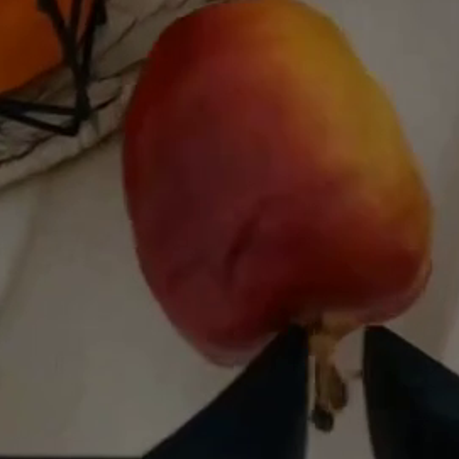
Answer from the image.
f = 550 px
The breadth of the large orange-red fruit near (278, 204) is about 2.5 inches.
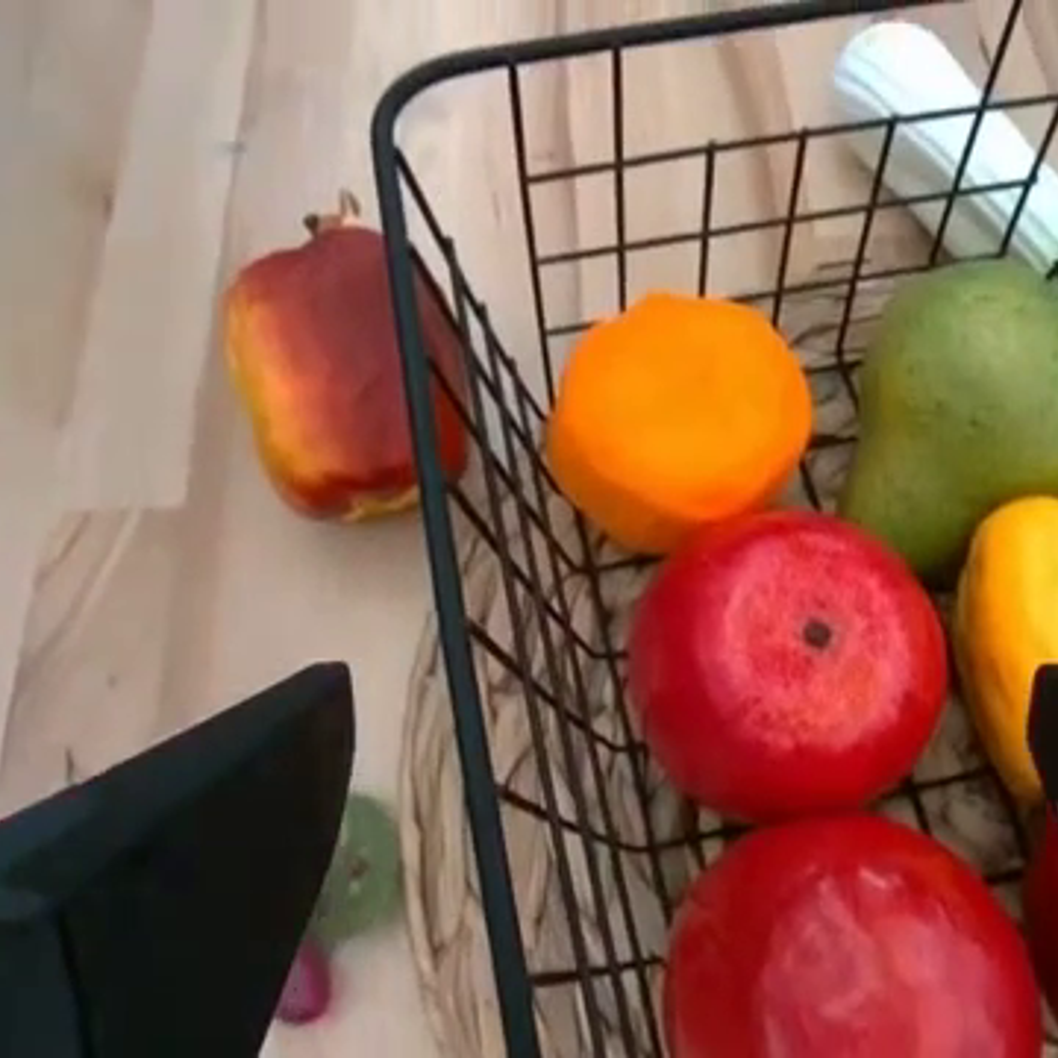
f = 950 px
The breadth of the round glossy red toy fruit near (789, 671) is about 2.9 inches.
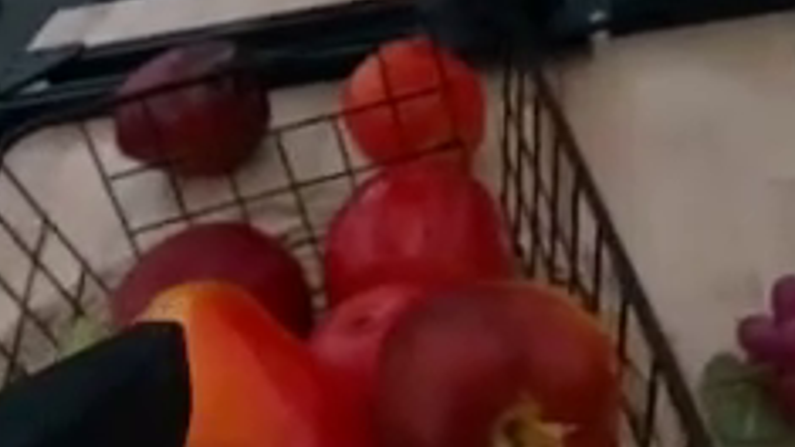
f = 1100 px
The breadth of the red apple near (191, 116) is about 3.5 inches.
